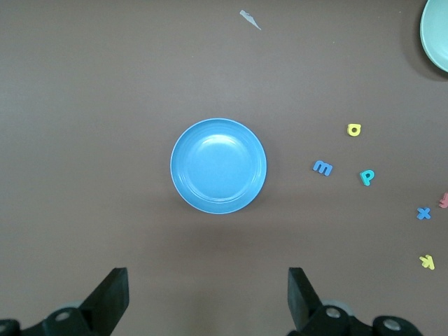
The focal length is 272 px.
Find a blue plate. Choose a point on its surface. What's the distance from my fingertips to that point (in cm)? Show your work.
Where the fingertips would meet: pixel (208, 273), depth ≈ 16.4 cm
Blue plate: pixel (218, 165), depth ≈ 57.2 cm
Forward = object depth − fingertip depth = 57.2 − 16.4 = 40.8 cm
Right of the fingertips ≈ -0.5 cm
Down from the fingertips ≈ -7.4 cm
Straight-line distance = √(forward² + right² + down²) = √(40.8² + (-0.5)² + (-7.4)²) = 41.5 cm
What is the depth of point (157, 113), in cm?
57.2
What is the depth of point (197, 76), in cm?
55.9
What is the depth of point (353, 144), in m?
0.565
